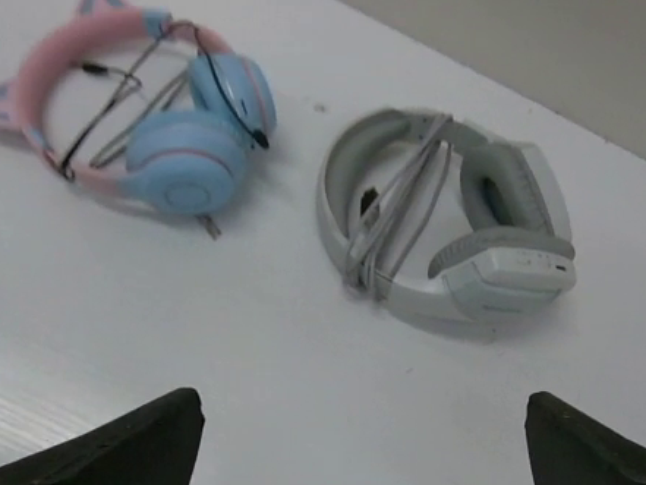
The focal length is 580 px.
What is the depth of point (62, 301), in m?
0.419
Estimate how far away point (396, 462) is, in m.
0.440
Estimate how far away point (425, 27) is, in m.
0.595
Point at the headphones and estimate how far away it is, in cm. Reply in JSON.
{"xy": [503, 271], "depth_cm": 42.1}
